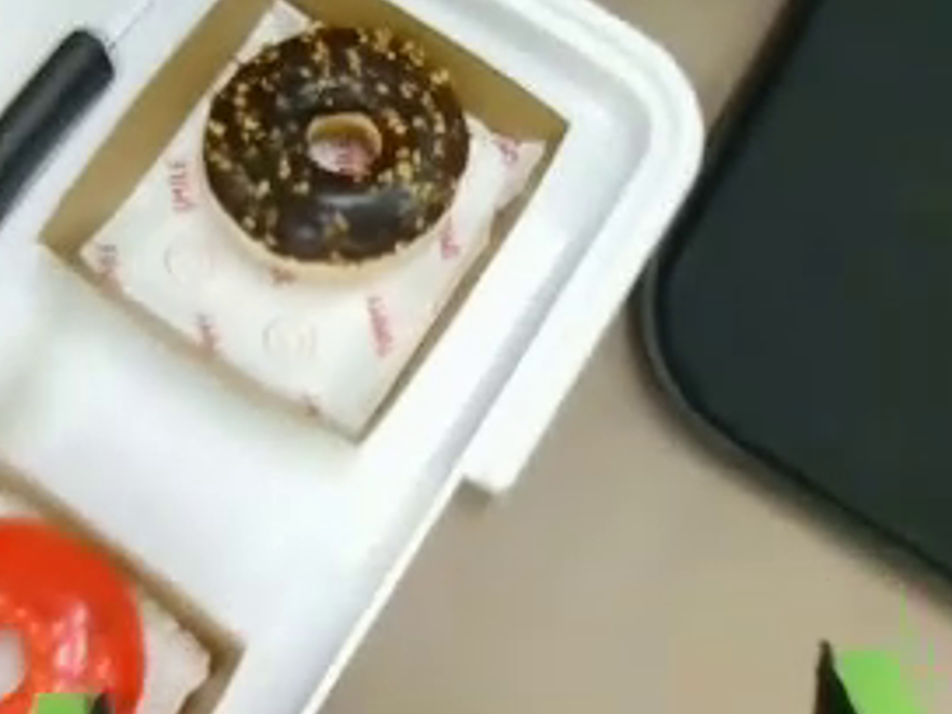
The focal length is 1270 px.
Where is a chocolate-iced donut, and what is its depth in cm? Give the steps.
Location: (351, 92)
Edge pixels: (204, 148), (467, 148)
Size in the image = 467 - 204 = 263 px
True size: about 9.1 cm
Distance = focal length * true size / size in the image = 1270 * 9.1 / 263 = 43.9 cm
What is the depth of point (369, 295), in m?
0.446
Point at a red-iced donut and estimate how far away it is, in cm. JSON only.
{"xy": [19, 579], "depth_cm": 37.8}
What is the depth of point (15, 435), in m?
0.420
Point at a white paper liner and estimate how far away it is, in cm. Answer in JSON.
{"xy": [320, 344], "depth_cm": 44.0}
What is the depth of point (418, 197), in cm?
43.6
